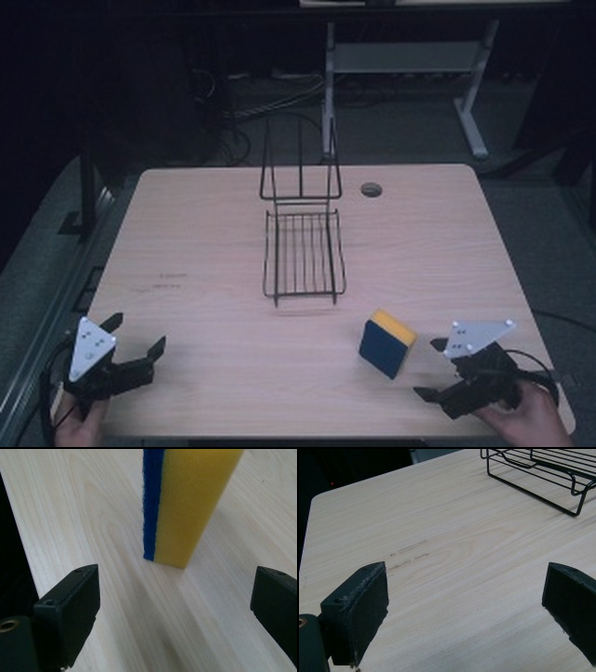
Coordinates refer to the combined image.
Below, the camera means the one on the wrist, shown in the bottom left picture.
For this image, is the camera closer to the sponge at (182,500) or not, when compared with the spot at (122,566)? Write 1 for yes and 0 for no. 1
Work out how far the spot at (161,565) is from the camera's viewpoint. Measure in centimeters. approx. 16.1 cm
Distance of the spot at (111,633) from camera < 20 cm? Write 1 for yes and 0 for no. 1
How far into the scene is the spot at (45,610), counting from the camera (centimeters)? approx. 6.3 cm
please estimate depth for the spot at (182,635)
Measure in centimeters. approx. 14.0 cm
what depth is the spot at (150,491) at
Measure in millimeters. approx. 90 mm
